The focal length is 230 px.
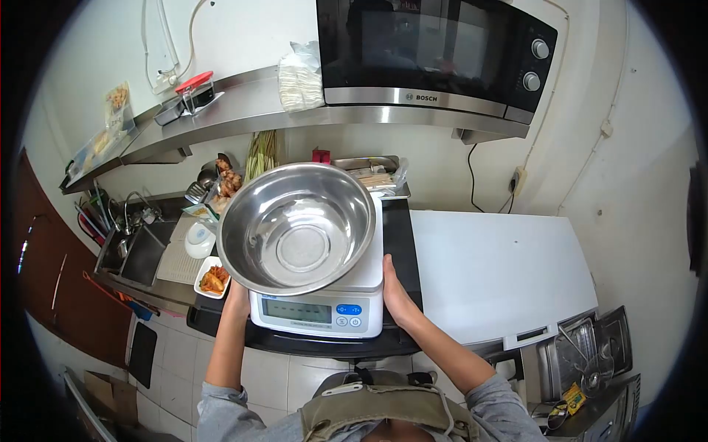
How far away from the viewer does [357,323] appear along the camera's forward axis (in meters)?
0.355

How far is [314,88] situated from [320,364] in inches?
56.70

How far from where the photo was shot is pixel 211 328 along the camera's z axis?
37.2cm

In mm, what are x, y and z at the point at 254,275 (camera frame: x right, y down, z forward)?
(-164, 88, 319)

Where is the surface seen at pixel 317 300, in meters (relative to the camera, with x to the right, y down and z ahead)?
(-0.070, 0.135, 0.356)

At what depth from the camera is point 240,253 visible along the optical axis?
31.4 cm

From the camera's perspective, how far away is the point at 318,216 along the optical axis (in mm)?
414

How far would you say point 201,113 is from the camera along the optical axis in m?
0.459

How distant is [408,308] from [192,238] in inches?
38.94

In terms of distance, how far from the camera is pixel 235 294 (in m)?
0.325

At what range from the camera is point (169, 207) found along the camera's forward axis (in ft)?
3.150

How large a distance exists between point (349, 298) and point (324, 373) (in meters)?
1.212

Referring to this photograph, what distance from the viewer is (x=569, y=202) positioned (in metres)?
0.906

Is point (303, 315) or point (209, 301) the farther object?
point (209, 301)

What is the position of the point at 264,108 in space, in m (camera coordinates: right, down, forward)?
(-0.288, -0.336, 0.588)

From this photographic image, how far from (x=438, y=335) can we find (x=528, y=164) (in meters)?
0.958

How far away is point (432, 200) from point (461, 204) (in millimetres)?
184

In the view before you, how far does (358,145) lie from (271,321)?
2.201 feet

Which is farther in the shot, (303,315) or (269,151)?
(269,151)

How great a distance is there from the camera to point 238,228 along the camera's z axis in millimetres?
316
